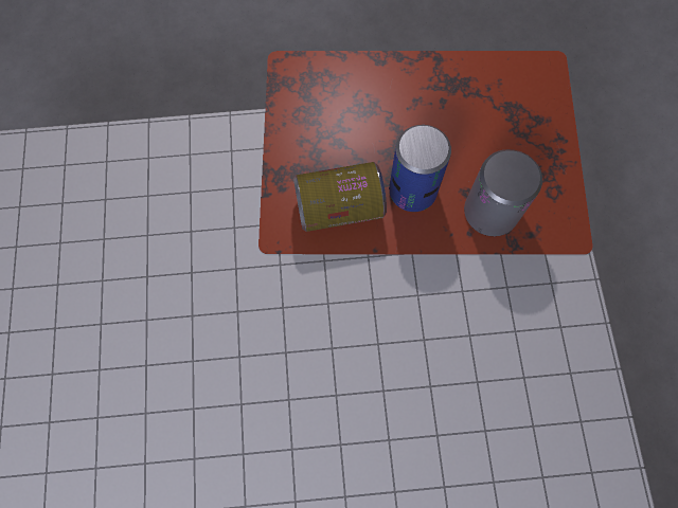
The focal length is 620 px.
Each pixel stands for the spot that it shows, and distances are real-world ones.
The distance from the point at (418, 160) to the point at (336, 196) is 4.4 in.
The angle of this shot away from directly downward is 19 degrees.
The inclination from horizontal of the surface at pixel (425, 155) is 0 degrees.
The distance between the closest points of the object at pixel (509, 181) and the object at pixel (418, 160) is 1.5 in.
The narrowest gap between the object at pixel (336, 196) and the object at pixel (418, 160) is 0.6 in.
